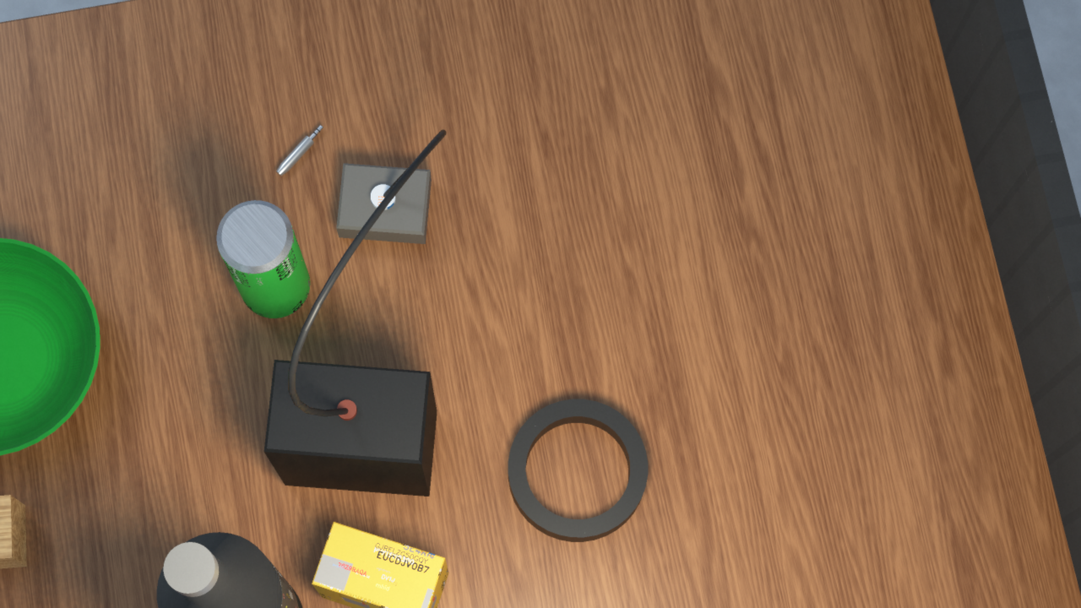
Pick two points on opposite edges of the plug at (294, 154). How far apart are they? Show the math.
Real size ≈ 5.0 cm
Endpoints: (278, 173), (322, 125)
Size in pixels = √((322 - 278)² + (173 - 125)²) = 65 px
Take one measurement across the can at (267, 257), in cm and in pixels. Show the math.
Real size ≈ 5.1 cm
Endpoints: (231, 275), (297, 243)
Size in pixels = √((297 - 231)² + (275 - 243)²) = 73 px
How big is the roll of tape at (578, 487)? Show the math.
Real size ≈ 10.4 cm
Endpoints: (578, 399), (578, 541)
Size in pixels = 541 - 399 = 142 px
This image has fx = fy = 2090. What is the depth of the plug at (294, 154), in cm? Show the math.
Depth = focal length × real size / size in pixels = 2090 × 5.0 / 65 = 160.8 cm
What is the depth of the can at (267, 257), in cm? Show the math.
Depth = focal length × real size / size in pixels = 2090 × 5.1 / 73 = 146.0 cm
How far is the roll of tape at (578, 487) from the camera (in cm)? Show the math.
Depth = focal length × real size / size in pixels = 2090 × 10.4 / 142 = 153.1 cm
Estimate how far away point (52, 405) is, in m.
1.538
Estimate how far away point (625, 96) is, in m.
1.619
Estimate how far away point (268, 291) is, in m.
1.493
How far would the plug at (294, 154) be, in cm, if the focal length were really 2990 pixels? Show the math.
Depth = focal length × real size / size in pixels = 2990 × 5.0 / 65 = 230.0 cm
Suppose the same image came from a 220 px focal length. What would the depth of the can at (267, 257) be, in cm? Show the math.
Depth = focal length × real size / size in pixels = 220 × 5.1 / 73 = 15.4 cm
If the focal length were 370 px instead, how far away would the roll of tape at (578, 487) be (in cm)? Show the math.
Depth = focal length × real size / size in pixels = 370 × 10.4 / 142 = 27.1 cm
